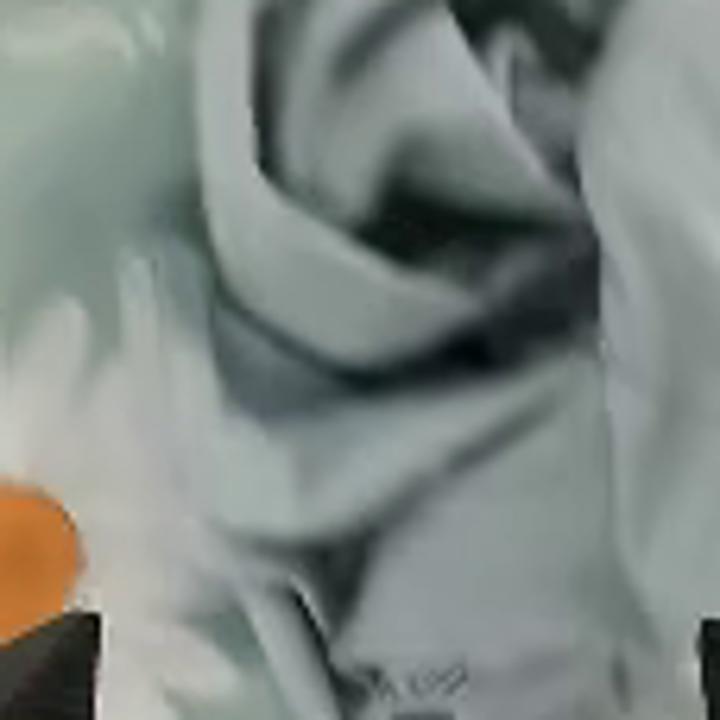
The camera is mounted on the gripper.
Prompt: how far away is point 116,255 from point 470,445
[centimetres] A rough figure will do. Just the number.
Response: 10

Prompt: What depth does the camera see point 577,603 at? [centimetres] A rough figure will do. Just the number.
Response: 38

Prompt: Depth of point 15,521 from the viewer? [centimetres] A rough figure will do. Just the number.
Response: 32

